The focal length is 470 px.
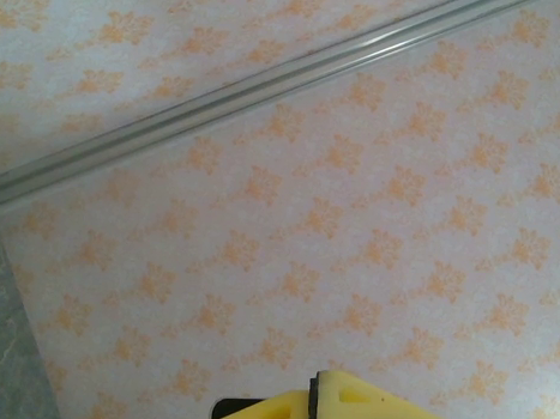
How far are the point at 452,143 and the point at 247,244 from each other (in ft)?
1.038

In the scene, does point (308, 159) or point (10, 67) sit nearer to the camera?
point (10, 67)

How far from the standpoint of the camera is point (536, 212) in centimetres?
62.0

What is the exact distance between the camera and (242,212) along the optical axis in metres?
0.658

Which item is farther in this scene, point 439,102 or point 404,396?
point 439,102

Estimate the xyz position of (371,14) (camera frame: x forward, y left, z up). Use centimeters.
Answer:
(59.8, -11.6, 24.6)

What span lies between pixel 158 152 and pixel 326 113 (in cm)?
24.2

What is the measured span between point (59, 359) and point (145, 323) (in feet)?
0.423

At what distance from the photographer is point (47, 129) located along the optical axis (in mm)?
591

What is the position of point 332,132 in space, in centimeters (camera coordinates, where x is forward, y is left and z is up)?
(65.9, -7.4, 10.7)

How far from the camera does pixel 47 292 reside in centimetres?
66.8

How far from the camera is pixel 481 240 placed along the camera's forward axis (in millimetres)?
624

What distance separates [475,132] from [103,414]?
0.640m

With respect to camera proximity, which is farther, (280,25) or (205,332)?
(205,332)

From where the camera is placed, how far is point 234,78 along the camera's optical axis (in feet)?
2.086

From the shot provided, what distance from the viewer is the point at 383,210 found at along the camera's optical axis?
2.106 ft

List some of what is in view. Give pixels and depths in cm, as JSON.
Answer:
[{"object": "wallpapered wall", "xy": [409, 176], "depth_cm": 64.4}]

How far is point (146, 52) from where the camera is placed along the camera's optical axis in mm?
511
